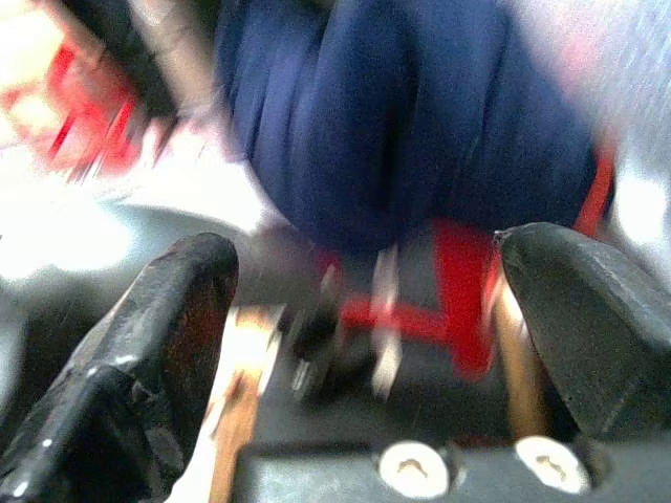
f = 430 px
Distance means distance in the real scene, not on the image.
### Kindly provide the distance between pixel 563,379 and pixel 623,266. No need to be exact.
2 cm

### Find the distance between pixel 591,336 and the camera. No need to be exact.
7 cm

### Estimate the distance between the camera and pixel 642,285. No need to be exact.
7 cm

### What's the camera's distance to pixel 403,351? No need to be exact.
87 cm

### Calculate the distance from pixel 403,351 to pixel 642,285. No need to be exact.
83 cm

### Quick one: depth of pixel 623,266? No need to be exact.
7 cm

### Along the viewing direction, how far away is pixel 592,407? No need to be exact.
7 cm

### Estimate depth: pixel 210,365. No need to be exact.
8 cm

